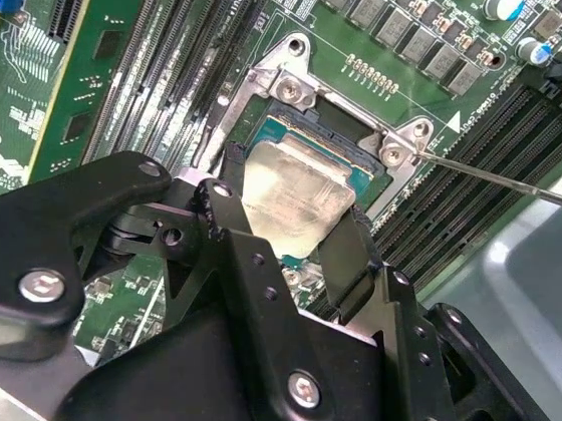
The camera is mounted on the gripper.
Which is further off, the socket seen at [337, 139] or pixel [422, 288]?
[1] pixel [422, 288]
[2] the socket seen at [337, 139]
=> [1] pixel [422, 288]
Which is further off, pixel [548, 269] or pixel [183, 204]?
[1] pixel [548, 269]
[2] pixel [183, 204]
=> [1] pixel [548, 269]
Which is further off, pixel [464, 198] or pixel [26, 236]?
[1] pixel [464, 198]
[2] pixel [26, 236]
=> [1] pixel [464, 198]
